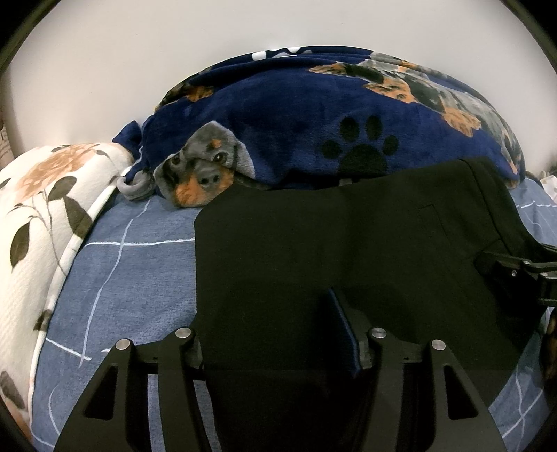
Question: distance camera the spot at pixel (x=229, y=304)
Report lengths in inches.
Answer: Around 4.2 in.

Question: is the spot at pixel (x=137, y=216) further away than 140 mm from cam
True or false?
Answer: true

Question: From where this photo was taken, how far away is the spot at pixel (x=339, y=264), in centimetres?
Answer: The camera is 12.8 cm from the spot at pixel (x=339, y=264).

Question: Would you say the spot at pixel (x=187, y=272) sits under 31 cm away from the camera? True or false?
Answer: true

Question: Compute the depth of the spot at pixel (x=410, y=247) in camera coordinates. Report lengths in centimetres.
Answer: Somewhere near 12.9 cm.

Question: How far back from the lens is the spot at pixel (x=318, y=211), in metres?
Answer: I'd estimate 0.152 m.

